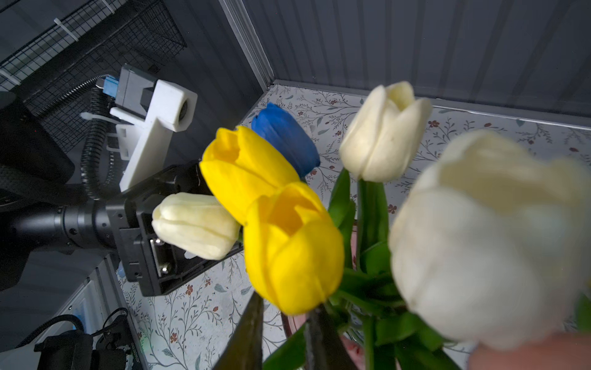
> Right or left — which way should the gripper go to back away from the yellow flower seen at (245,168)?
Right
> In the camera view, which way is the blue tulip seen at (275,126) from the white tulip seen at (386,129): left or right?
Left
